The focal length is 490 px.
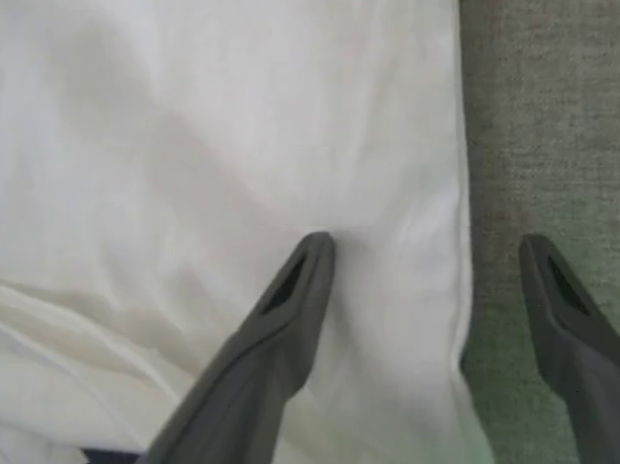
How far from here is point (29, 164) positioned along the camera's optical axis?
14.1 cm

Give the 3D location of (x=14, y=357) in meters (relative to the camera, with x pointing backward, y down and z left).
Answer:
(-0.149, 0.032, 0.075)

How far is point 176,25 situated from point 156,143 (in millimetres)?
29

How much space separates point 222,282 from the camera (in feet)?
0.388

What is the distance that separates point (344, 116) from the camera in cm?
10.4

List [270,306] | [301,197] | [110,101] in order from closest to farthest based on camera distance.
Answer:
[270,306]
[301,197]
[110,101]

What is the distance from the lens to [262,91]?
11.4cm

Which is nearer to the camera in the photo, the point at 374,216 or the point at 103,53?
the point at 374,216

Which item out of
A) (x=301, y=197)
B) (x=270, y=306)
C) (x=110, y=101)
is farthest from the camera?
(x=110, y=101)

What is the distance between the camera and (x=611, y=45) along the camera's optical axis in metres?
0.087

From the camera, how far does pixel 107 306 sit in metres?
0.132

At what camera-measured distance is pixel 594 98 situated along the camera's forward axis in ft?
0.291

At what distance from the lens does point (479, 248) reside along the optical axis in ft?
0.334

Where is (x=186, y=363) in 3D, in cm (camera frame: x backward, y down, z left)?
(-12.3, 3.0, 2.7)

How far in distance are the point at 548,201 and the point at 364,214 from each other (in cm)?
3.9

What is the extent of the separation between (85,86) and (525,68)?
10.8 centimetres

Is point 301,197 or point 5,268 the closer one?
point 301,197

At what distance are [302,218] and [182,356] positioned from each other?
42mm

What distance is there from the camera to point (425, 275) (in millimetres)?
98

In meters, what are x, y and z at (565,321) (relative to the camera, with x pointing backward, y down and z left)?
(-0.075, 0.015, -0.041)

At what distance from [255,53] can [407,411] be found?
0.086 m

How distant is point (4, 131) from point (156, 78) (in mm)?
46
